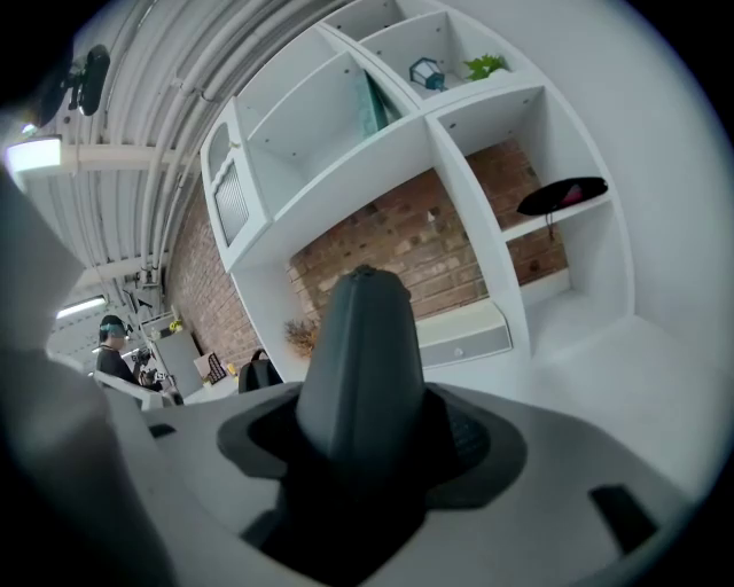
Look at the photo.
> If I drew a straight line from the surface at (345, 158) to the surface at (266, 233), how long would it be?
~28.1cm
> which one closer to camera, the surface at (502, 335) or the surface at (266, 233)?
The surface at (502, 335)
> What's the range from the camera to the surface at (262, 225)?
~37.5cm
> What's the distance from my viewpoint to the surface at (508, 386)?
~24.0cm
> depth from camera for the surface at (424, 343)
~41.0cm
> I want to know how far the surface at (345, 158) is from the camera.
~28.4cm
